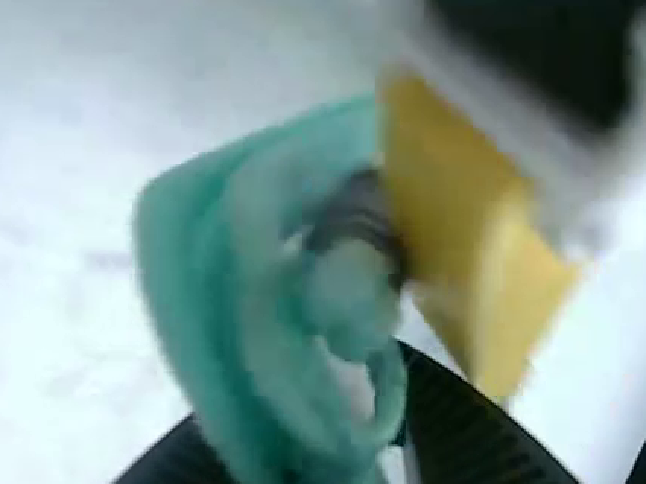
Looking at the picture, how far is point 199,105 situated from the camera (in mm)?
225

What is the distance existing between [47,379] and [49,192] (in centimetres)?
6.0

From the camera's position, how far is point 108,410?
239 mm

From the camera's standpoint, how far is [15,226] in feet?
0.675

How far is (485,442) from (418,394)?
17 mm

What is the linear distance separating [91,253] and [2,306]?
29 mm

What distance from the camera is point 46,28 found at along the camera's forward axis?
0.195 metres

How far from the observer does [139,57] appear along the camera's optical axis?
211mm

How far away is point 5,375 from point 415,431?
6.13 inches

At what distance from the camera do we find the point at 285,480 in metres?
0.098

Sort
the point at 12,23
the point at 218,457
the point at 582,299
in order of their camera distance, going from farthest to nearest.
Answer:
the point at 582,299, the point at 12,23, the point at 218,457

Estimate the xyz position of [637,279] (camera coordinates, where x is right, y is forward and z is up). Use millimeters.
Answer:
(201, 422, -24)

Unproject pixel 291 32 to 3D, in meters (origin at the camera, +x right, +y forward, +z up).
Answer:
(-0.011, 0.236, 0.071)

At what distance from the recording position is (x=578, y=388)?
1.377 ft

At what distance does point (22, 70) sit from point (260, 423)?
14.0 centimetres

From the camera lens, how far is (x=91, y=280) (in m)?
0.223

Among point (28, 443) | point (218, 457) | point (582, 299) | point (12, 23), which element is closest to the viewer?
point (218, 457)

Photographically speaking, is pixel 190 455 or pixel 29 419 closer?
pixel 190 455

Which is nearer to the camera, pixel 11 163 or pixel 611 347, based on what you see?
pixel 11 163

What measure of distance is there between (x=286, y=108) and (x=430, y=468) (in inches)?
6.60

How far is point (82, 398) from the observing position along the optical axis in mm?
233

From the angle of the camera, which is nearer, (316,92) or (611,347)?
(316,92)

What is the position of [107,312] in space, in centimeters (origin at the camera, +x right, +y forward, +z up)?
(-6.9, 22.9, -2.3)
